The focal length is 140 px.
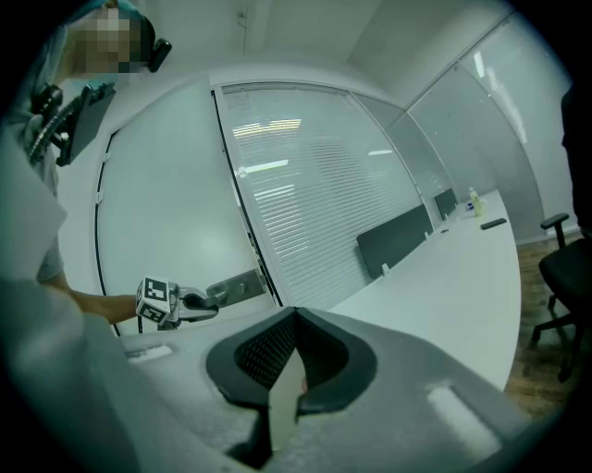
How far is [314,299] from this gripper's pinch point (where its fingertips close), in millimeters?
523

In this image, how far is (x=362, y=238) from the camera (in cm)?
62.6

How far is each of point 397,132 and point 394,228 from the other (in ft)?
3.786

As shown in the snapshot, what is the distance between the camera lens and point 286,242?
23.16 inches

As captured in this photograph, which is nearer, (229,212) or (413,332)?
(413,332)

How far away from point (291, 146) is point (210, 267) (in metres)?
0.718

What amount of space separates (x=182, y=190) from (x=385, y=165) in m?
1.242

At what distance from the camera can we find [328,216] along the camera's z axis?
663 millimetres

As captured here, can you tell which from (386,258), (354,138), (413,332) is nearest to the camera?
(413,332)

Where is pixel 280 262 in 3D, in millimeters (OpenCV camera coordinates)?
(-75, 110, 565)

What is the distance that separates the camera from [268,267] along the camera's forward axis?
539 mm

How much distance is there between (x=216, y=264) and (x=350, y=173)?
82.9 centimetres

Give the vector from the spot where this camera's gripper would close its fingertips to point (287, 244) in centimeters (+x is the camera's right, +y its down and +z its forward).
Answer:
(-4.3, -1.9, 48.1)

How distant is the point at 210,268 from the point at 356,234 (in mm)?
689

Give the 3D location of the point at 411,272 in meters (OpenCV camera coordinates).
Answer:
(0.511, 0.164, 0.527)

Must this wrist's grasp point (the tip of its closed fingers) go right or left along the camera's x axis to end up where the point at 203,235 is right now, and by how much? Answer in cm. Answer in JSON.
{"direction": "left", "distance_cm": 38.6}

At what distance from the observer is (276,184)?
0.623m

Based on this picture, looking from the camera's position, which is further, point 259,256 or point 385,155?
point 385,155

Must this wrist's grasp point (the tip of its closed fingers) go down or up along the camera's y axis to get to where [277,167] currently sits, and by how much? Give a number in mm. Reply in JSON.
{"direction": "up", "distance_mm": 390}

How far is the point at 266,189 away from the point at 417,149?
1.648 m

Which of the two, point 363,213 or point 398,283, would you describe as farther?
point 363,213

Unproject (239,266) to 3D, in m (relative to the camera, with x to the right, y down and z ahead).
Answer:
(-0.239, 0.121, 0.525)

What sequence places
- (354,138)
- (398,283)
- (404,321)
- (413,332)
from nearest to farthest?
(413,332)
(404,321)
(398,283)
(354,138)

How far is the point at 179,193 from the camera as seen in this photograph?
19.70 inches

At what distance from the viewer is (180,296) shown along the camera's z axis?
260 millimetres

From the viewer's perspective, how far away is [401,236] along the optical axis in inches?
27.85

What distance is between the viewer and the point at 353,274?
641mm
